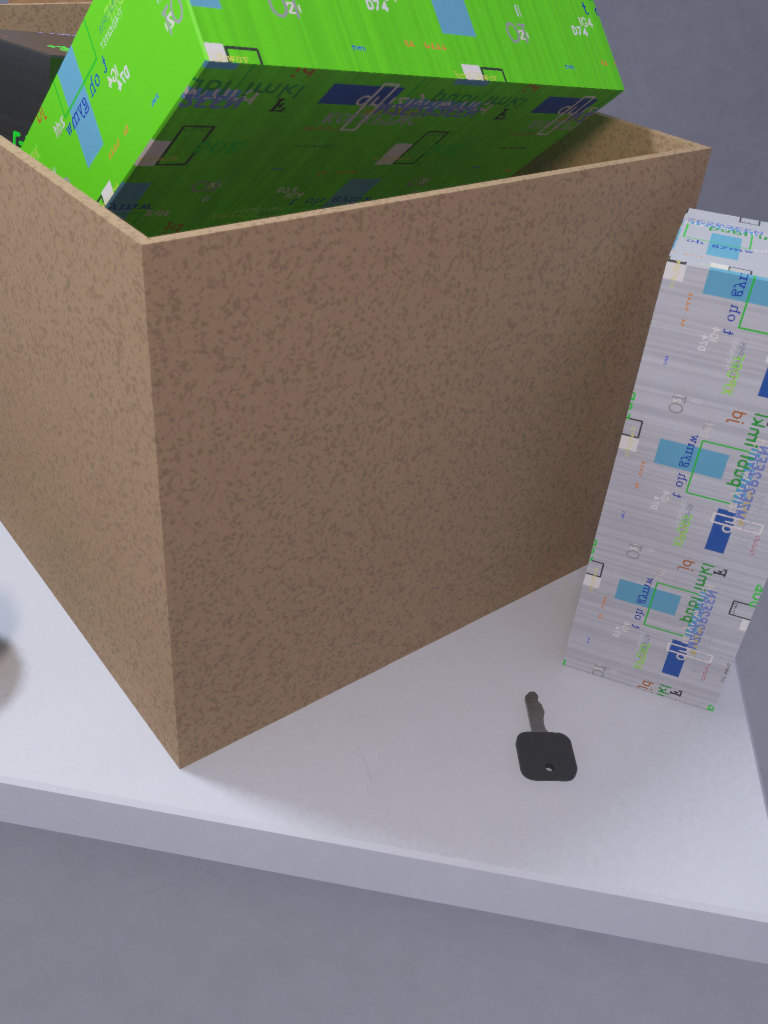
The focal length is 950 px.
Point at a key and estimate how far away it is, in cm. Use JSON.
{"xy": [544, 748], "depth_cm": 40.7}
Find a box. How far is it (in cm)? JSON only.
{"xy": [687, 478], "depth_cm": 37.8}
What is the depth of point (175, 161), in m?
0.335
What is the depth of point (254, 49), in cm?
29.1
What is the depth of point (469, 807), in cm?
38.2
